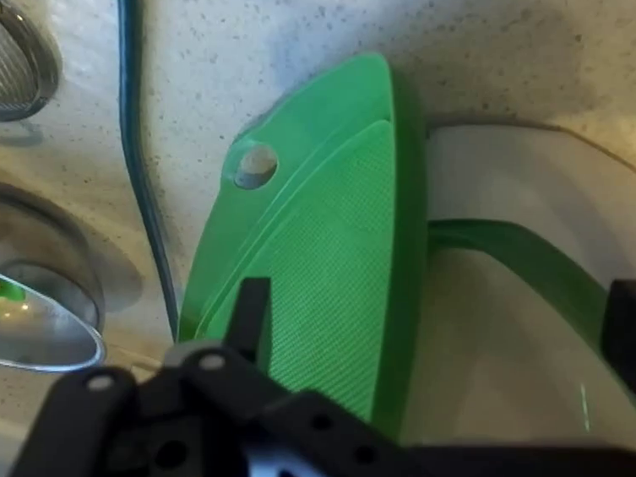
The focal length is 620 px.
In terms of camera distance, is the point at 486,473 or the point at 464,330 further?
the point at 464,330

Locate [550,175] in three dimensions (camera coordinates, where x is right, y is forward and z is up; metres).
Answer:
(0.094, 0.250, 0.026)

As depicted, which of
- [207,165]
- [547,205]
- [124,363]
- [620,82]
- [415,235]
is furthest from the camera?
[124,363]

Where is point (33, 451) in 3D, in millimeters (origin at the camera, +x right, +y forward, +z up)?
(-42, 91, -31)

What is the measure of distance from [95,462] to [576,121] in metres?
0.262

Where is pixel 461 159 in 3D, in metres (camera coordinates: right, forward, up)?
(0.060, 0.259, 0.033)

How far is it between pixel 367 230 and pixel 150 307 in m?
0.383

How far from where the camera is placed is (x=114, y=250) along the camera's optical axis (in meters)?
0.458

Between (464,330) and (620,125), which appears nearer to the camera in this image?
(464,330)

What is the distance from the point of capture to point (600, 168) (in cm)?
27.3

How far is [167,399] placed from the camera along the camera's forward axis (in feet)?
0.368

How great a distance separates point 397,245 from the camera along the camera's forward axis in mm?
172

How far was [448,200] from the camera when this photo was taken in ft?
0.768

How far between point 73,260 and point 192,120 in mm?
155

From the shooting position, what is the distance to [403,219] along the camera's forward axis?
17.6 centimetres

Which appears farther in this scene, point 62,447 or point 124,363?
point 124,363

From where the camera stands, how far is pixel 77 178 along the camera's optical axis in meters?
0.388

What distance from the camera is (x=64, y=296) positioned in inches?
15.49

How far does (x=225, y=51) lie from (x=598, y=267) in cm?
18.2

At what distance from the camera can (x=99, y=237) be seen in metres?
0.444

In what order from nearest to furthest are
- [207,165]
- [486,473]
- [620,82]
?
[486,473] → [620,82] → [207,165]

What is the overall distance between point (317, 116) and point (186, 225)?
192 mm

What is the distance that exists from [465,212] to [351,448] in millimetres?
152
